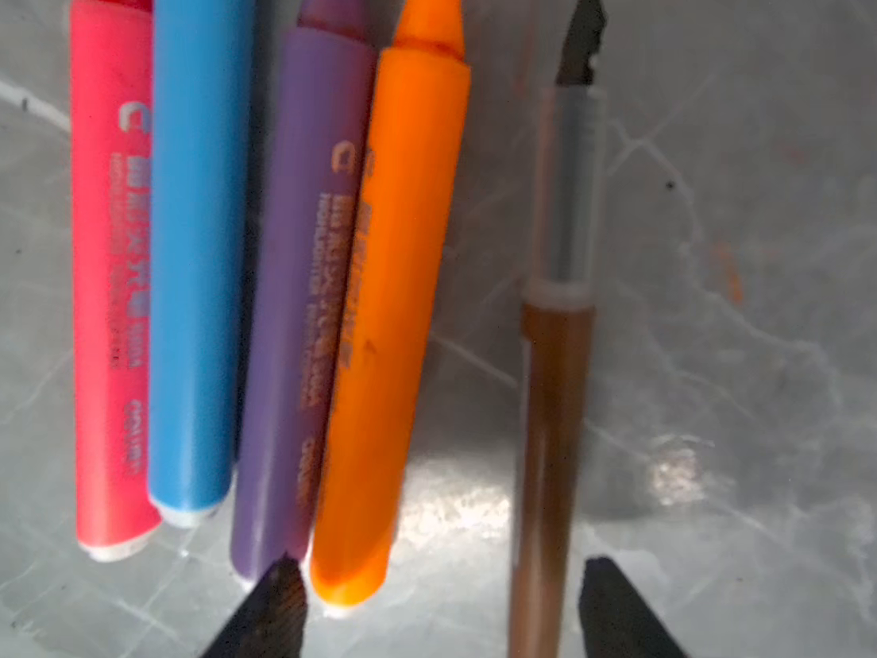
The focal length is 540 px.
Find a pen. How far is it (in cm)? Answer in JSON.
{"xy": [422, 70], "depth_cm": 8.1}
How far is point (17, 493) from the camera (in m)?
0.123
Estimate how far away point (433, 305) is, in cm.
10.3
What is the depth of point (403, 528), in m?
0.114
